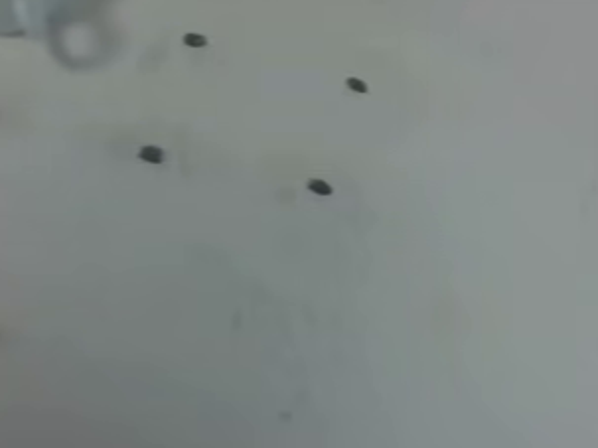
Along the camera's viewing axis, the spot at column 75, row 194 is 47 centimetres out.
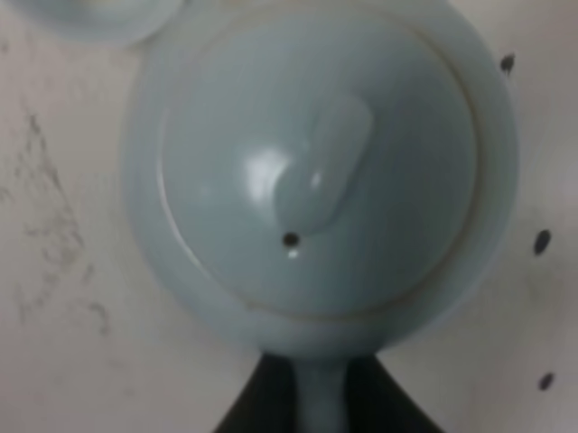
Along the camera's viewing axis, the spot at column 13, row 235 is 19 centimetres out.
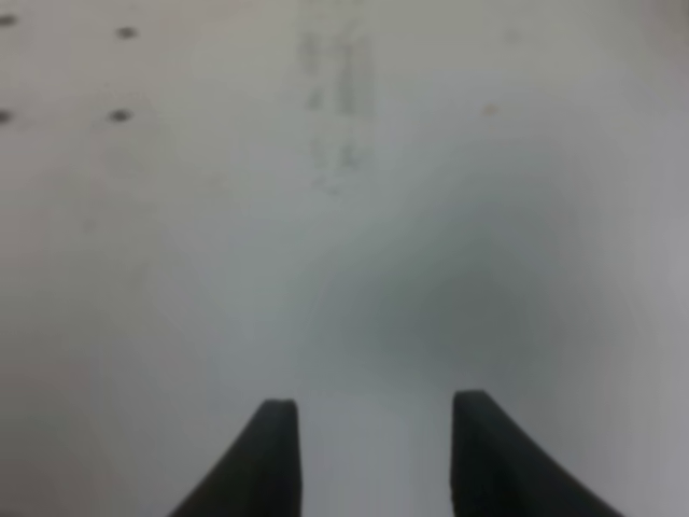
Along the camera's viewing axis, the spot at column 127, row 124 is 40 centimetres out.
